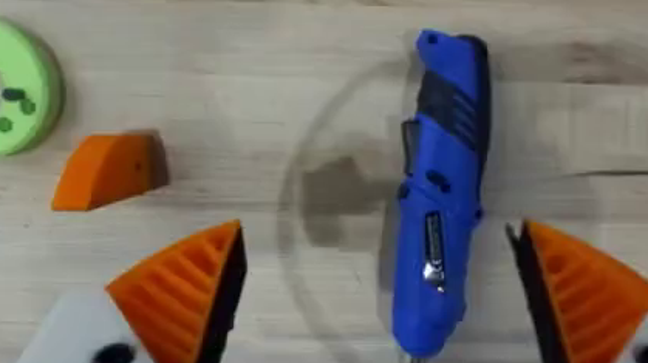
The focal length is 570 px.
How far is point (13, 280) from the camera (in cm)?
39.2
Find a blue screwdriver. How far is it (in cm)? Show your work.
Pixel: (447, 130)
Endpoints: (399, 205), (482, 213)
Size in the image = sqrt((482 - 399)^2 + (213 - 205)^2) = 83 px
Actual size ≈ 5.3 cm
Distance = focal length * actual size / size in the image = 570 * 5.3 / 83 = 36.4 cm
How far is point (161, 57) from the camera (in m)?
0.370
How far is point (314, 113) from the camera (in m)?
0.375
